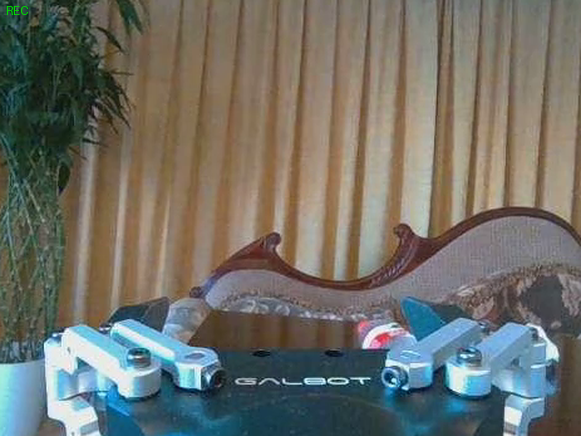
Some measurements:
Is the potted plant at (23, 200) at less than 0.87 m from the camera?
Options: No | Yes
No
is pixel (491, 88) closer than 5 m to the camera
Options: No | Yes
Yes
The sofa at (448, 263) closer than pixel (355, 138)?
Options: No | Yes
Yes
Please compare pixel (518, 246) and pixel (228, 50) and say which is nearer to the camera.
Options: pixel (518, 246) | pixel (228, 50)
pixel (518, 246)
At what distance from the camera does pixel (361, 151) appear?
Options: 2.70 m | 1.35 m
2.70 m
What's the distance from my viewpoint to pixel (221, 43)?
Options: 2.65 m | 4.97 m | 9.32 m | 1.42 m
2.65 m
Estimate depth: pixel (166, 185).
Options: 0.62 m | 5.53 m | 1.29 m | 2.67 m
2.67 m
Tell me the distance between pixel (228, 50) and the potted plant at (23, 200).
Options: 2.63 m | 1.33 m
1.33 m
